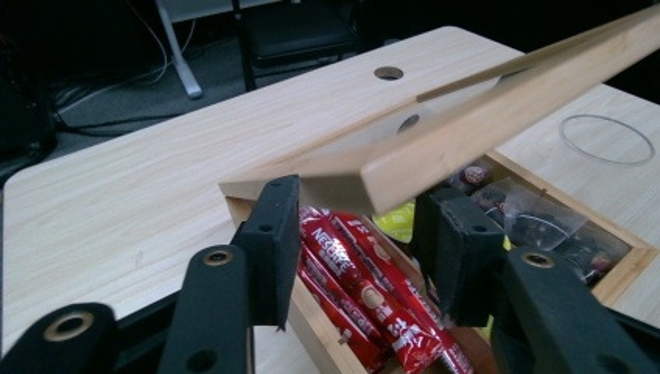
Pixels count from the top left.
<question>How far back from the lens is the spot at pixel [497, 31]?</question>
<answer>49.6 inches</answer>
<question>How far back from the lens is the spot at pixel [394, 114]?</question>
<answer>13.7 inches</answer>
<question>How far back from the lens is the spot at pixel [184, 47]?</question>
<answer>78.4 inches</answer>
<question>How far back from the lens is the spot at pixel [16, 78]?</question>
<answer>57.5 inches</answer>
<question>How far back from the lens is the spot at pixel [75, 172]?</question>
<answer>16.3 inches</answer>
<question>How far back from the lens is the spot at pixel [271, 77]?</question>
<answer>67.8 inches</answer>
